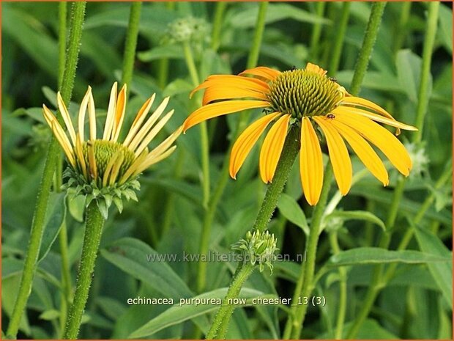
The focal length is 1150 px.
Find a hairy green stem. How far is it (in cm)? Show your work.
Location: (47, 174)
Opposite edges: (15, 336), (83, 1)
Size in the image = √((83 − 15)² + (336 − 1)²) = 342 px
Physical size ≈ 15.8 cm
Depth = focal length × physical size ÷ size in the image = 1150 × 15.8 ÷ 342 = 53.1 cm
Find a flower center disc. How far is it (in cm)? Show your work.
Location: (303, 93)
Opposite edges: (269, 92), (342, 95)
Size in the image = √((342 − 269)² + (95 − 92)²) = 73 px
Physical size ≈ 3.1 cm
Depth = focal length × physical size ÷ size in the image = 1150 × 3.1 ÷ 73 = 48.8 cm
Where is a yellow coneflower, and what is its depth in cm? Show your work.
Location: (304, 111)
Opposite edges: (194, 89), (409, 158)
Size in the image = √((409 − 194)² + (158 − 89)²) = 226 px
Physical size ≈ 9.4 cm
Depth = focal length × physical size ÷ size in the image = 1150 × 9.4 ÷ 226 = 47.8 cm
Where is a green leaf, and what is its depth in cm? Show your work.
Location: (190, 311)
Opposite edges: (128, 337), (273, 295)
Size in the image = √((273 − 128)² + (337 − 295)²) = 151 px
Physical size ≈ 6.8 cm
Depth = focal length × physical size ÷ size in the image = 1150 × 6.8 ÷ 151 = 51.8 cm
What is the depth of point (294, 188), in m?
0.68
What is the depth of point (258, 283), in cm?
60.6
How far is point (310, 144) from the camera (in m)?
0.45
